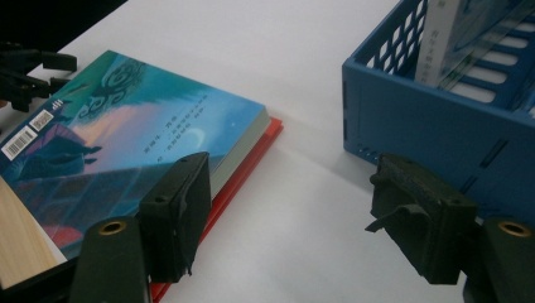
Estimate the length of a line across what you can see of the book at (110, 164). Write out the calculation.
Physical size ≈ 17.1 cm
Edge pixels: (38, 223), (206, 86)
Size in pixels = √((206 − 38)² + (223 − 86)²) = 217 px
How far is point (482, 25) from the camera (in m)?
0.194
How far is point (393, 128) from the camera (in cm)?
16.8
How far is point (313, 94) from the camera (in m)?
0.268
